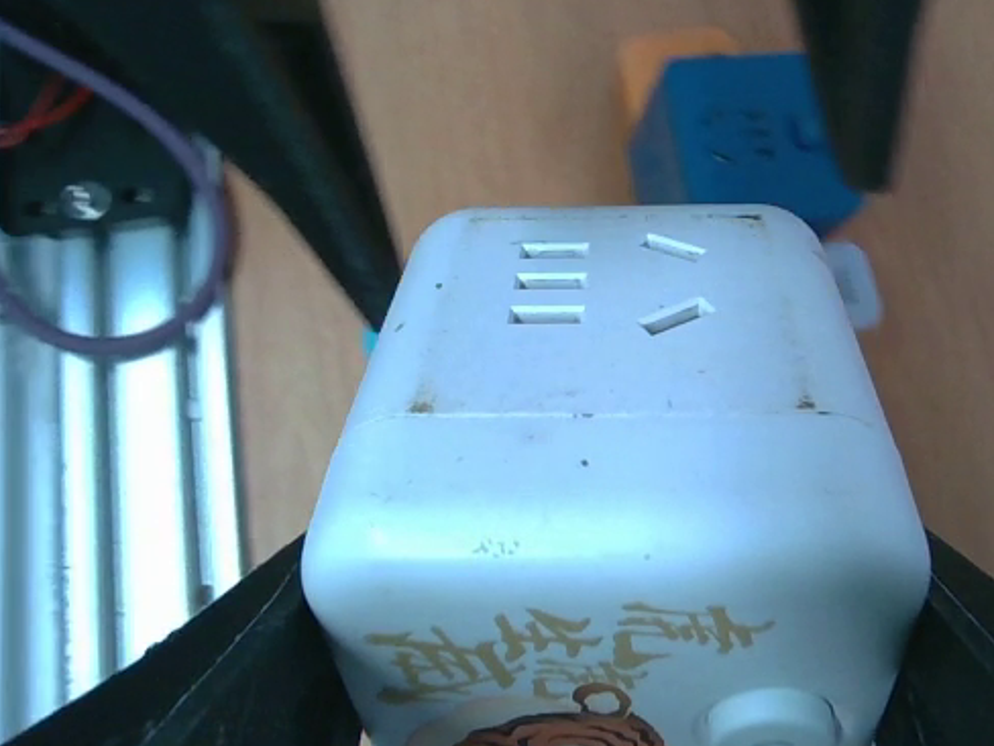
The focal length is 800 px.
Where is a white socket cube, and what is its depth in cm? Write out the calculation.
Location: (612, 406)
Edge pixels: (322, 489), (909, 489)
Apparent size = 909 - 322 = 587 px
Physical size ≈ 5.4 cm
Distance = focal length * physical size / apparent size = 800 * 5.4 / 587 = 7.4 cm
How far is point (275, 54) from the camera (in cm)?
12.3
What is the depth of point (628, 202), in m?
0.343
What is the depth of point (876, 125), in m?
0.143
